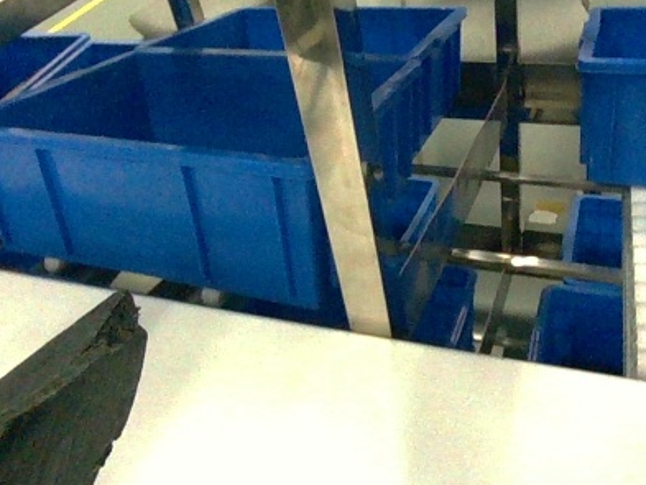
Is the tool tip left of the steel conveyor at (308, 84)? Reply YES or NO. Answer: NO
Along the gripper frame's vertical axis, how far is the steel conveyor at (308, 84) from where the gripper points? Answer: down by 3.7 in
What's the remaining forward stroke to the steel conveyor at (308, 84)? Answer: ~12.1 in
